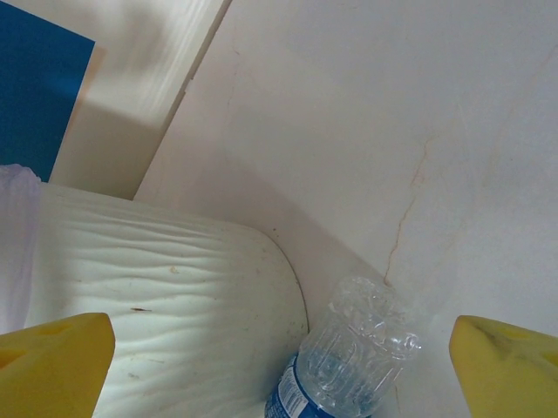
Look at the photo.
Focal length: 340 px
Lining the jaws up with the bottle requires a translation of forty millimetres right and ninety-five millimetres down.
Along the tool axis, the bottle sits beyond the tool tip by sixty-eight millimetres.
